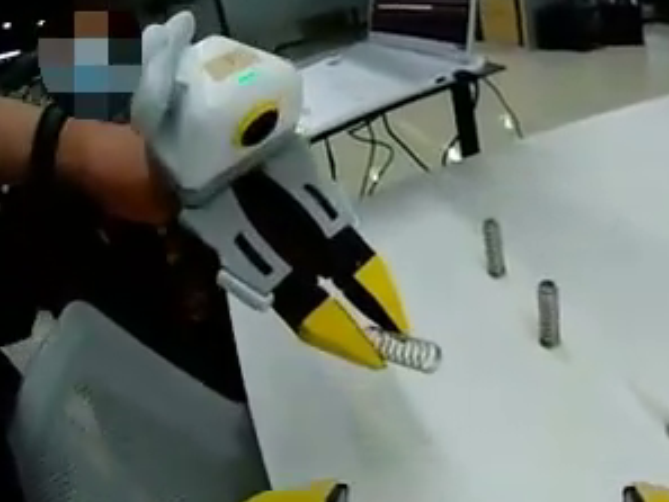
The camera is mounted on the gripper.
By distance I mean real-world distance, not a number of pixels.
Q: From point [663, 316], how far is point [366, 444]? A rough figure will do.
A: Approximately 25 centimetres
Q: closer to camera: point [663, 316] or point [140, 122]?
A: Point [140, 122]
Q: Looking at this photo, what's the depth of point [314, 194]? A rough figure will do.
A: Approximately 26 centimetres
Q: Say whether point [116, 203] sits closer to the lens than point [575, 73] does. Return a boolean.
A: True
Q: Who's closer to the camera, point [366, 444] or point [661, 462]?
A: Point [661, 462]
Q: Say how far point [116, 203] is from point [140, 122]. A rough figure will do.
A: Approximately 9 centimetres
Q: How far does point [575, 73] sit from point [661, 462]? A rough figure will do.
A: Approximately 407 centimetres
